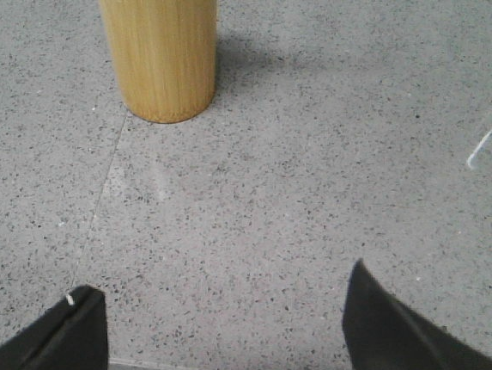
Left of the end effector or right of it, where's the wooden holder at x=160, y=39? -> Left.
How far into the scene is the wooden holder, counting from the camera? Don't use digits. -> Eleven inches.
From the wrist camera's point of view, how high or low is the wooden holder relative to the gripper's aim? Don't use digits. -> Up by three inches.
